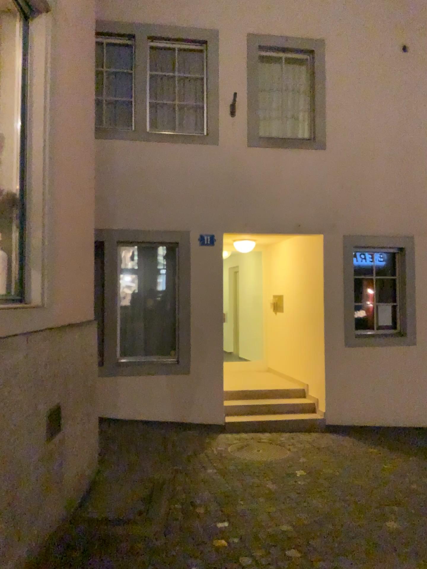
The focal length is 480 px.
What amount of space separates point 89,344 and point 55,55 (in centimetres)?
243

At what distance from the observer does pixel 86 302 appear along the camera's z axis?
431 centimetres

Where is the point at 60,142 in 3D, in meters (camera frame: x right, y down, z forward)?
(-1.15, -1.03, 3.60)

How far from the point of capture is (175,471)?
447cm

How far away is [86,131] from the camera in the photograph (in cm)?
429

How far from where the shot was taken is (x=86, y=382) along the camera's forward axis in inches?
168

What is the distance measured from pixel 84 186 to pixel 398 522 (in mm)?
3724

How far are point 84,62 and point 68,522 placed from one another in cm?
368

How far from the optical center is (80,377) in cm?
399

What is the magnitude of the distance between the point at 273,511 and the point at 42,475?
175 cm

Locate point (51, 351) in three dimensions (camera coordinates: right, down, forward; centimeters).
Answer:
(-108, 49, 317)

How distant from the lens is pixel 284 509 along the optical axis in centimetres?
366

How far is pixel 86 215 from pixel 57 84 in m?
1.17

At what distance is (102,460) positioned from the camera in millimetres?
4637

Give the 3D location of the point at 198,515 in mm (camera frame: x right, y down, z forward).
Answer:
(-108, 1758, 3521)

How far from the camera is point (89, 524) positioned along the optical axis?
3357mm

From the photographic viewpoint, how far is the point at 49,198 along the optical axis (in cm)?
321
